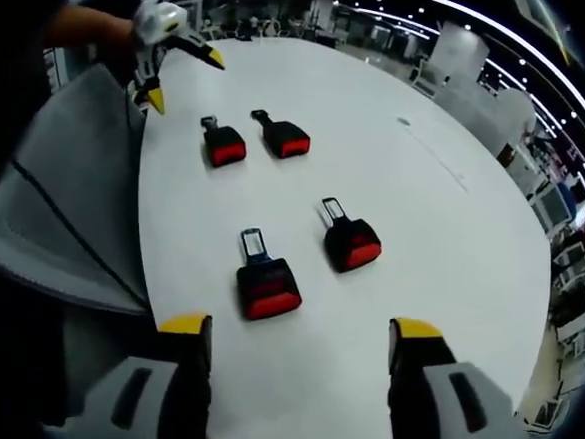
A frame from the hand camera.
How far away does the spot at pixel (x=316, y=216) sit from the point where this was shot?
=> 24.5 cm
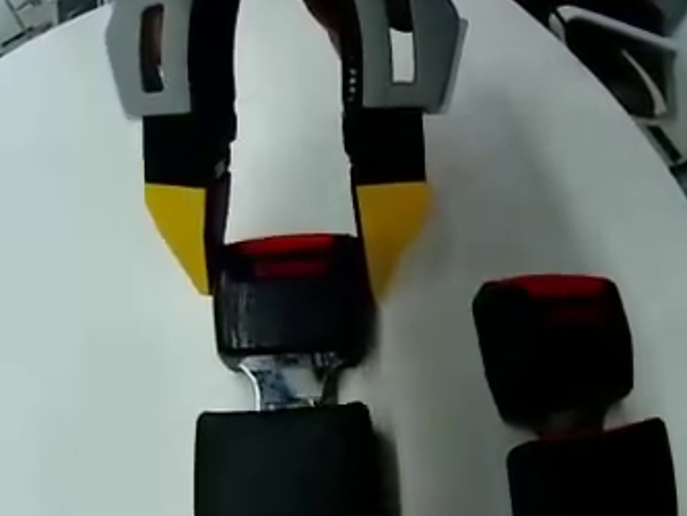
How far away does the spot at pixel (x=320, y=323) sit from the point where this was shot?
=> 13.5 cm
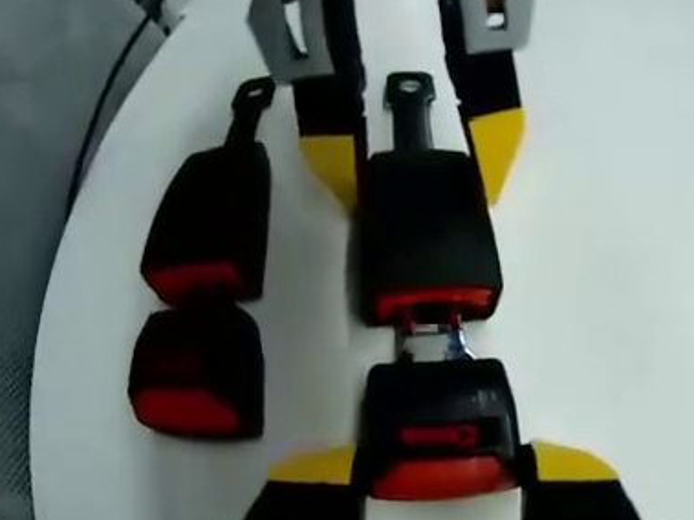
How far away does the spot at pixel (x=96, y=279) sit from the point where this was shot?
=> 18.3 cm
